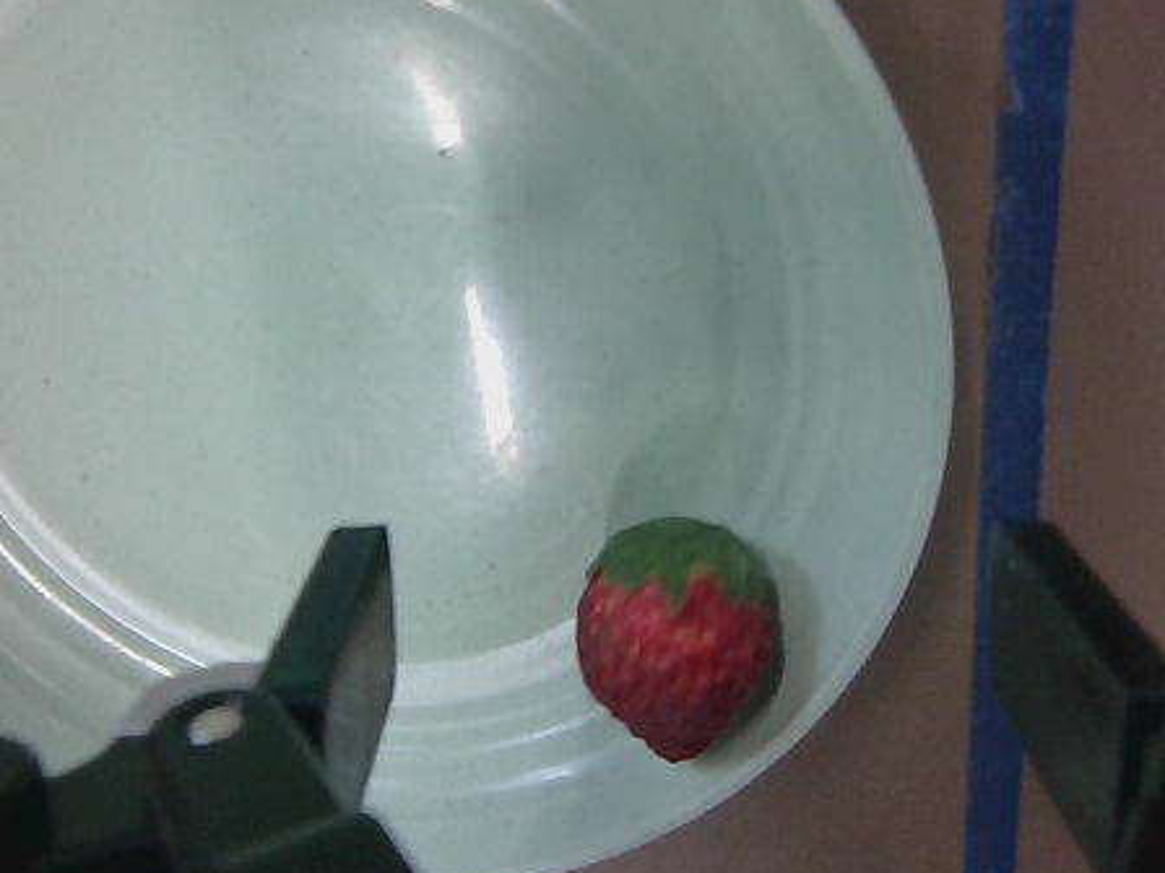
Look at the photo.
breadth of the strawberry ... 3.5 centimeters.
